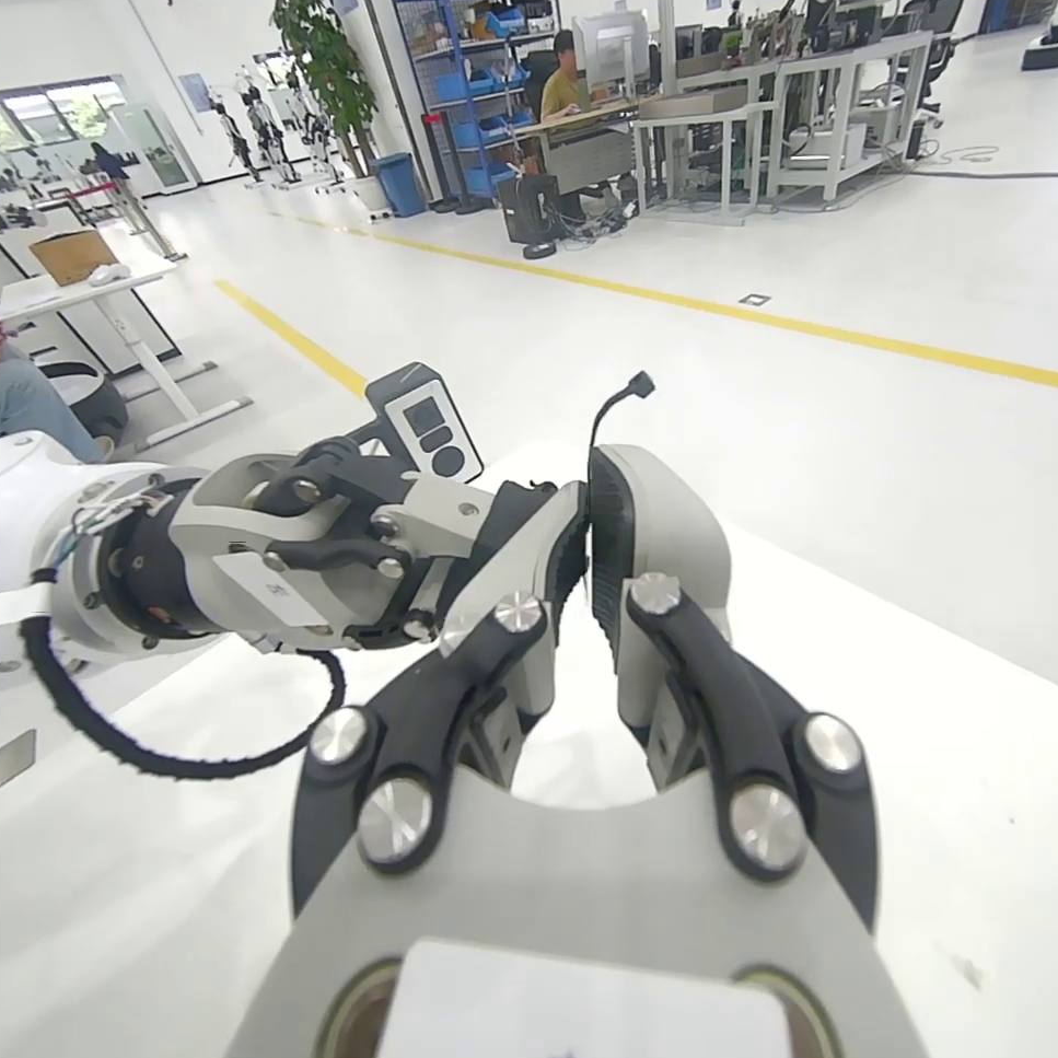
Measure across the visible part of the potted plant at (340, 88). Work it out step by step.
True span ≈ 49.0 cm
Edge pixels: (316, 101), (365, 76)
Apparent span = √((365 - 316)² + (101 - 76)²) = 55 px
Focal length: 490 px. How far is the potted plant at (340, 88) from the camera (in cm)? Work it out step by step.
Distance from the camera = focal length × true span / apparent span = 490 × 49.0 / 55 = 436.5 cm
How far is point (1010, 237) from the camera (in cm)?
245.7
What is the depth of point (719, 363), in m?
2.027
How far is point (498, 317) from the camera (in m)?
2.762
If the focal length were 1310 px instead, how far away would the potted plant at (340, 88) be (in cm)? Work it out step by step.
Distance from the camera = focal length × true span / apparent span = 1310 × 49.0 / 55 = 1167.1 cm
